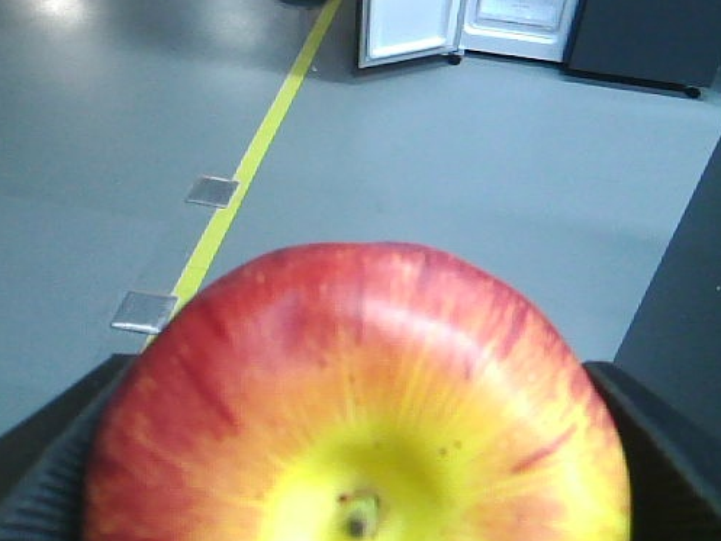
Of the pair the apple near (x=356, y=430) and pixel (x=599, y=58), the one farther out is pixel (x=599, y=58).
The direct distance between pixel (x=279, y=106) and pixel (x=173, y=480) works out to 2.2 m.
From where the picture was taken, pixel (x=447, y=200) is about 2.0 m away.
Seen from the camera, pixel (x=448, y=18) lies at a depth of 2.3 m.
The distance from the camera to pixel (x=302, y=477) comes out to 0.1 m.
Out of pixel (x=173, y=480) and pixel (x=630, y=235), the one further from the camera is pixel (x=630, y=235).
